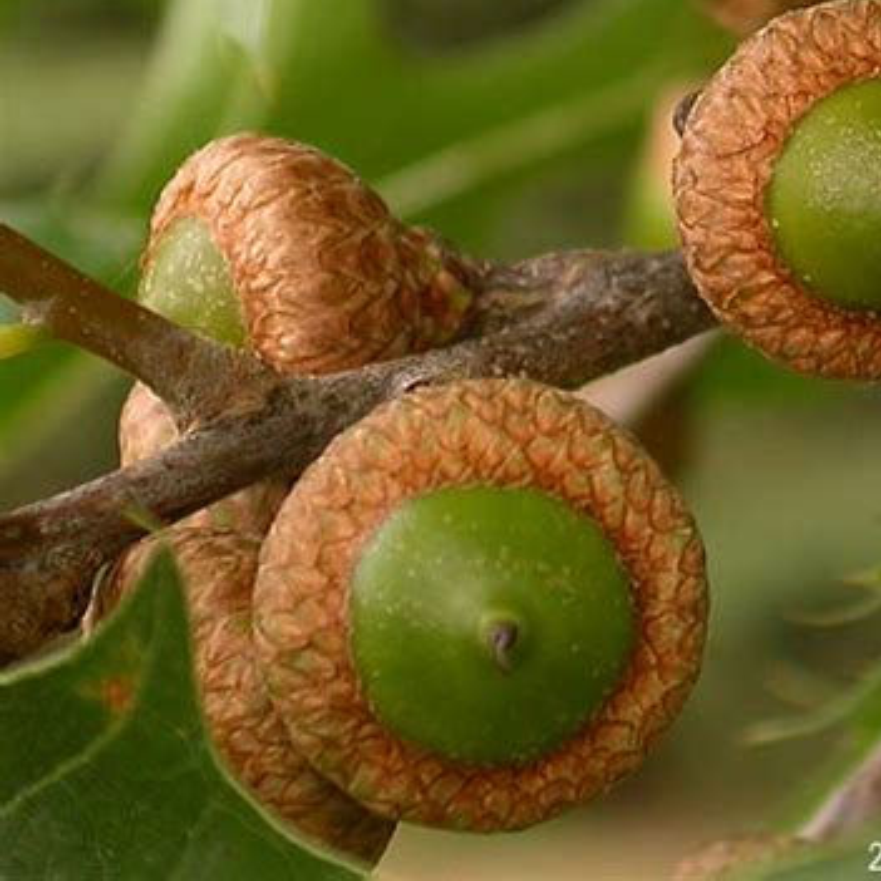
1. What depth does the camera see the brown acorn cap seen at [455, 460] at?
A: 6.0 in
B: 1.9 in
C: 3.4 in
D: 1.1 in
A
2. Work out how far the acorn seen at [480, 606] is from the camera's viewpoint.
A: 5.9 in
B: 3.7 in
A
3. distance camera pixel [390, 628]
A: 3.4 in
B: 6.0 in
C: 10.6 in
B
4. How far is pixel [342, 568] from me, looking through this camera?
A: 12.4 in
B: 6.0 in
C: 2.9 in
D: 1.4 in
B
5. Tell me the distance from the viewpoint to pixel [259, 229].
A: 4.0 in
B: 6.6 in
B
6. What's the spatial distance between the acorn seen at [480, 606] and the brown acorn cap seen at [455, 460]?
0.2 in.
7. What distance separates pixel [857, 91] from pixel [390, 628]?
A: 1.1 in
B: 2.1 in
A
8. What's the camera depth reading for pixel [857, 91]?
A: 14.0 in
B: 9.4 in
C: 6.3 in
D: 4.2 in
C
